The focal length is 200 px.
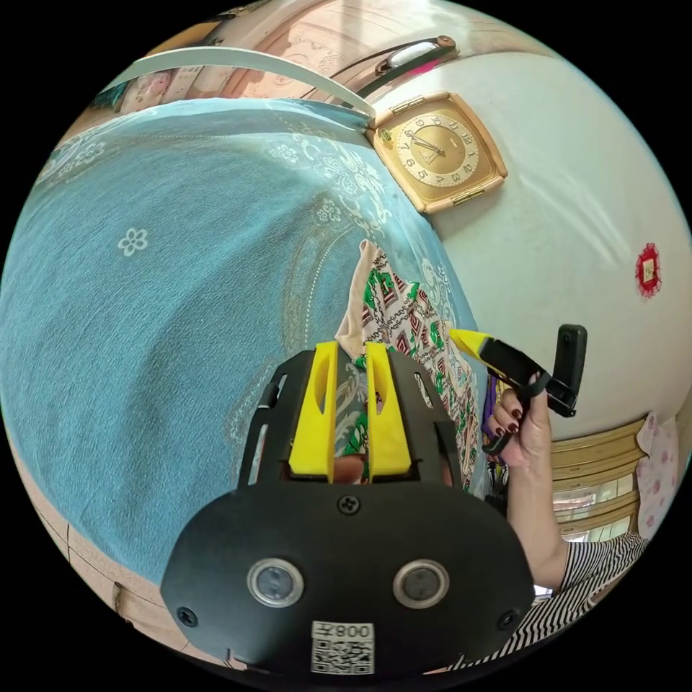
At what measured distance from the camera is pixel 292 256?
7.57 inches

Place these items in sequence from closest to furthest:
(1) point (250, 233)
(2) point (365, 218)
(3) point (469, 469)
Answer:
1. (1) point (250, 233)
2. (2) point (365, 218)
3. (3) point (469, 469)

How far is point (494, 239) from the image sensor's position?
604 millimetres

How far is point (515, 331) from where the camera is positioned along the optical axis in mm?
787

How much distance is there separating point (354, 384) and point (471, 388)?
584 mm

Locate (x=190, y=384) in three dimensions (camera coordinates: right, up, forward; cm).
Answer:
(-10.5, -2.2, 11.0)

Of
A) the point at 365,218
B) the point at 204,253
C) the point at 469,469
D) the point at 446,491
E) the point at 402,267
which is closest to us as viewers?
the point at 446,491

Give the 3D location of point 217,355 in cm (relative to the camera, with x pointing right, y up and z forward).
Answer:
(-9.3, -0.3, 12.7)

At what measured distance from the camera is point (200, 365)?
4.62 inches

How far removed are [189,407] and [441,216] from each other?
91.1 cm

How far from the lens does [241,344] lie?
14.2 centimetres

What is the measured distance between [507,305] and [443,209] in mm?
523

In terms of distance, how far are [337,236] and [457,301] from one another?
0.589 meters

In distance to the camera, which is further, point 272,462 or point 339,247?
point 339,247

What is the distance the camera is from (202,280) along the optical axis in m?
0.123

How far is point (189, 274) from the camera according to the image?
115 mm

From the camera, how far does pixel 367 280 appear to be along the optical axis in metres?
0.266

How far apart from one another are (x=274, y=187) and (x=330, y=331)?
0.620 feet

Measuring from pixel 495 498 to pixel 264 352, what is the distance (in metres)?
1.332

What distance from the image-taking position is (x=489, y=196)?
50.4 centimetres

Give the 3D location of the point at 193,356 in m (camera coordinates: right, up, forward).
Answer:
(-0.105, -0.003, 0.114)

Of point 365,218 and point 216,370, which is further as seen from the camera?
point 365,218

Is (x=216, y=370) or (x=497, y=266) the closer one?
(x=216, y=370)
